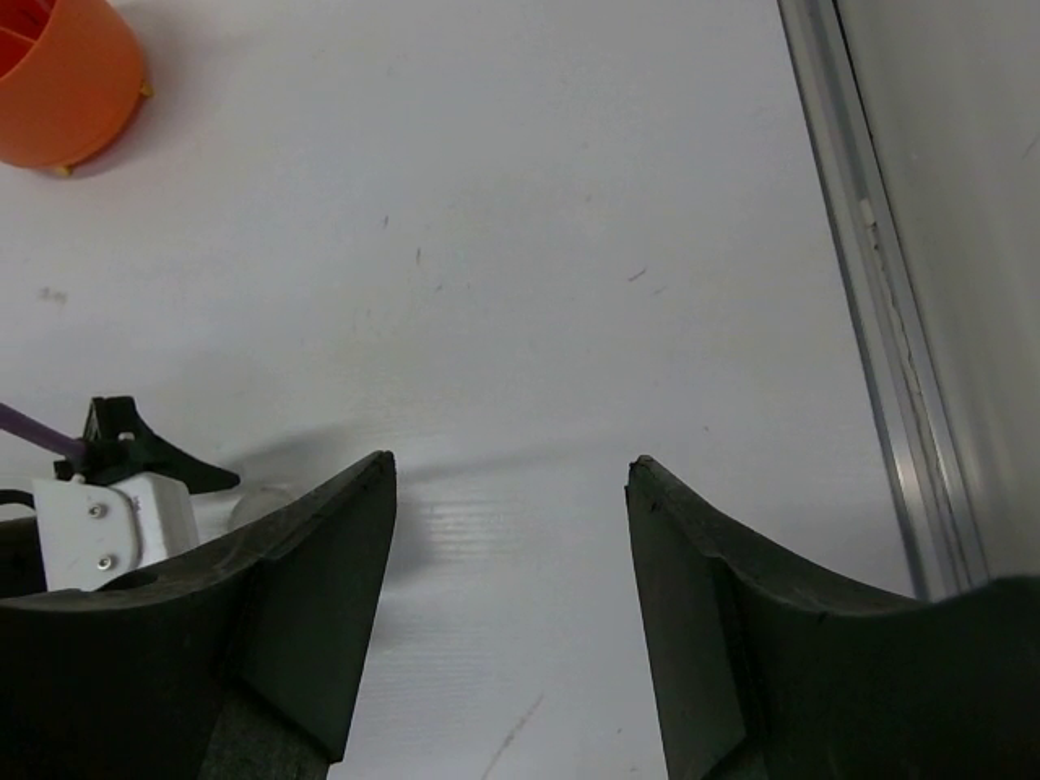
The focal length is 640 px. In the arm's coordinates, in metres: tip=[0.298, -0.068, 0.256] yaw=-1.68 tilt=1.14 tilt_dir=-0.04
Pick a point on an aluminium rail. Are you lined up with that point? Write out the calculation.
Aluminium rail: at (868, 294)
Where the gripper would land if it went straight down: (588, 521)
Error right in the image ≈ 0.173 m
Error up in the image ≈ 0.134 m
Image right, in the arm's axes = (cos(yaw), sin(yaw)) = (cos(-1.68), sin(-1.68)) = (-0.109, -0.994)
Image up, in the arm's axes = (-sin(yaw), cos(yaw)) = (0.994, -0.109)
Move = error right × image right + error up × image up = 0.173 × (-0.109, -0.994) + 0.134 × (0.994, -0.109) = (0.114, -0.187) m
Target = tip + move = (0.298, -0.068) + (0.114, -0.187) = (0.412, -0.255) m
Distance to move = √(0.114² + (-0.187)²) = 0.219 m
Lined up (within 0.02 m)? 0.219 ≥ 0.02, so no
